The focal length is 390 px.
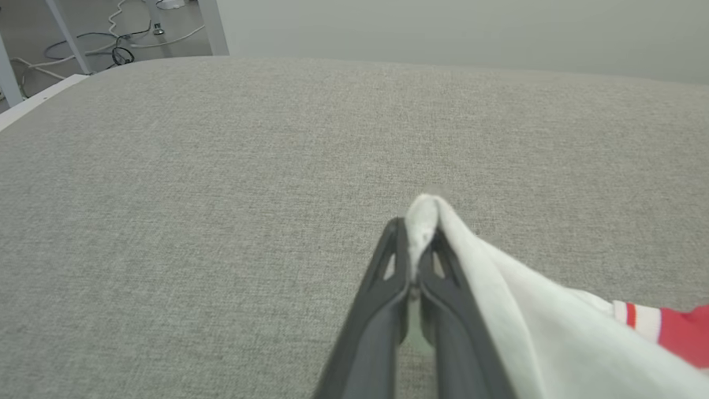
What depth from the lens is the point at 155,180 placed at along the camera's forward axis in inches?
9.54

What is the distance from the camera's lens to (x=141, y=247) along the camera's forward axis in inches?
8.01

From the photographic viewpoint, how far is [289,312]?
6.69 inches

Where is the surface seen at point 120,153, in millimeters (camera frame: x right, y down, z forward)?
(-154, -31, 268)

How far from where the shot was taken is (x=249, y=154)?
0.25m

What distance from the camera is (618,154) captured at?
0.23 meters

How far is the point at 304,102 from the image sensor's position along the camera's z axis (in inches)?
11.87

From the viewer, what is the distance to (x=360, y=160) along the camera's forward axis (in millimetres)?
242

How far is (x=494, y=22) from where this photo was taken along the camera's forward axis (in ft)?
1.82

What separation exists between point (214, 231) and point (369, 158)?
0.324 feet

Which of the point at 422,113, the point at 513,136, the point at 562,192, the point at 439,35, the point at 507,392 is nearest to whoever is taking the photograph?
the point at 507,392

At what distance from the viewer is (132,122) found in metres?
0.30

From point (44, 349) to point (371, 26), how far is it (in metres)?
0.56

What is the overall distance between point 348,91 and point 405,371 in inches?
9.20

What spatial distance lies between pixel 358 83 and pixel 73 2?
2.17m

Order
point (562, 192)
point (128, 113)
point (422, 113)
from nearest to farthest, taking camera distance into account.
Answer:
point (562, 192) < point (422, 113) < point (128, 113)

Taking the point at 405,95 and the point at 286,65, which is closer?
the point at 405,95

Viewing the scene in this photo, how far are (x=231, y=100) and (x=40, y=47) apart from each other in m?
1.61

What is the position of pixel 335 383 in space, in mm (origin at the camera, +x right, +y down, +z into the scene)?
(-3, 30, 62)

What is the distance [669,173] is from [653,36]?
0.45 meters

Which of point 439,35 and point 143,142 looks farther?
point 439,35

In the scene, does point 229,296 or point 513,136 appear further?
point 513,136

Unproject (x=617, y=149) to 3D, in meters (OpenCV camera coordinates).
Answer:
(0.178, -0.034, 0.240)
